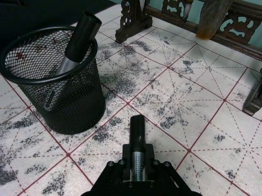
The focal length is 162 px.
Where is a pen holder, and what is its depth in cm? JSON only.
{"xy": [69, 106], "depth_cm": 16.7}
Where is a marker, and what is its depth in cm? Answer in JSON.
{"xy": [138, 139], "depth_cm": 16.2}
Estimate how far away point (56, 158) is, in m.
0.18
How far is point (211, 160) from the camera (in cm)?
18.1
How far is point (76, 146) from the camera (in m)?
0.19
